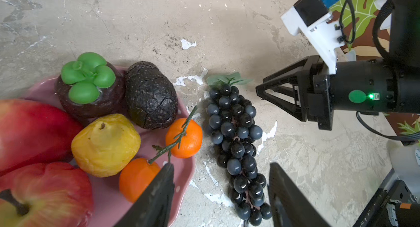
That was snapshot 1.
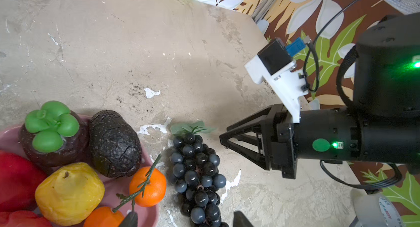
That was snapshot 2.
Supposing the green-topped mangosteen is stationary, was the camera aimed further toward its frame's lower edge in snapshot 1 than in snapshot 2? Yes.
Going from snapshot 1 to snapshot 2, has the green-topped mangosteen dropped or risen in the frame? Dropped.
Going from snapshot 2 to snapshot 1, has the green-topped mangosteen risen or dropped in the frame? Risen.
